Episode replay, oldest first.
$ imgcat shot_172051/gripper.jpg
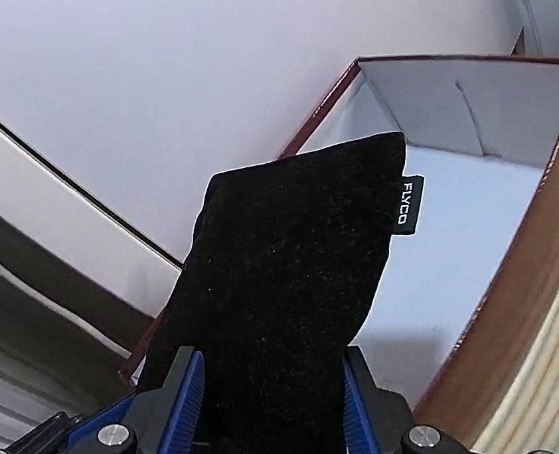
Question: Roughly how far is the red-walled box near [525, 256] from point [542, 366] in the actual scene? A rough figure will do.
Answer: 4 in

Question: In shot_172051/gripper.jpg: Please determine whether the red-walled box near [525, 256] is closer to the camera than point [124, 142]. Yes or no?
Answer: yes

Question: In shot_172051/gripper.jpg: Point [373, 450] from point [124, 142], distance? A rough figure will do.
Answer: 9 in

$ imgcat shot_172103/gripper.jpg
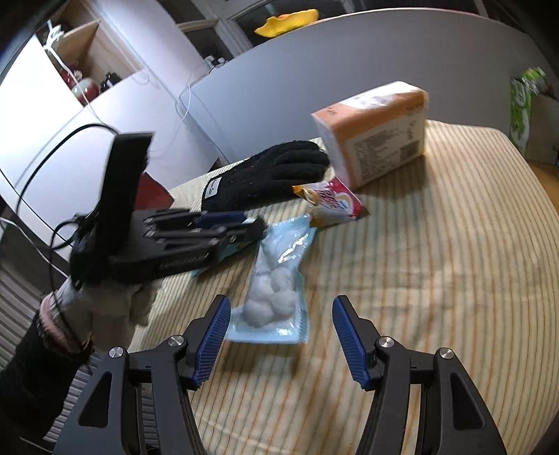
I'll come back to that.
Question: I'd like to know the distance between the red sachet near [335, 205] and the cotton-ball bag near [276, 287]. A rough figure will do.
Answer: 4 in

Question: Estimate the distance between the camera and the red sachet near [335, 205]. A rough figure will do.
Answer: 7 in

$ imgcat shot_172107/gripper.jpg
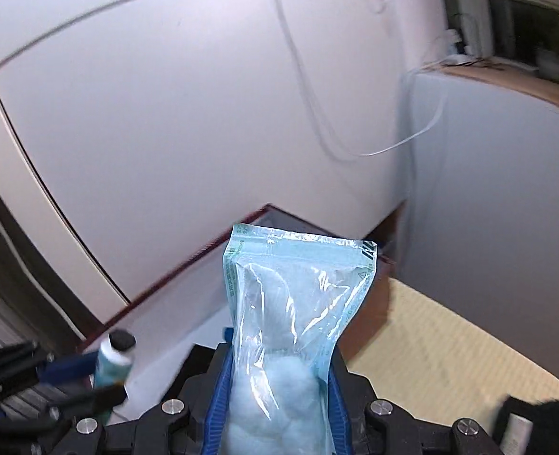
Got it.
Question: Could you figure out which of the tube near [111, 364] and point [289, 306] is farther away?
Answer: the tube near [111, 364]

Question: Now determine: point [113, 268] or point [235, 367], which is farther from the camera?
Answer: point [113, 268]

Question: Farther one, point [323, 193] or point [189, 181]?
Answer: point [323, 193]

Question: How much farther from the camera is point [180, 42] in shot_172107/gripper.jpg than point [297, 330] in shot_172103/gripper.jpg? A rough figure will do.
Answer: 4 in

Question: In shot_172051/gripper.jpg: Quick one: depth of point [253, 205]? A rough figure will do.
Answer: 6 in

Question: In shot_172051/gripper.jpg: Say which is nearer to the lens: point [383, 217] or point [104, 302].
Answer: point [383, 217]

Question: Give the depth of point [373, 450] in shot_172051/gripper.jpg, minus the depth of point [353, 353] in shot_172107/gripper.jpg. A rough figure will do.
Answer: -8 in

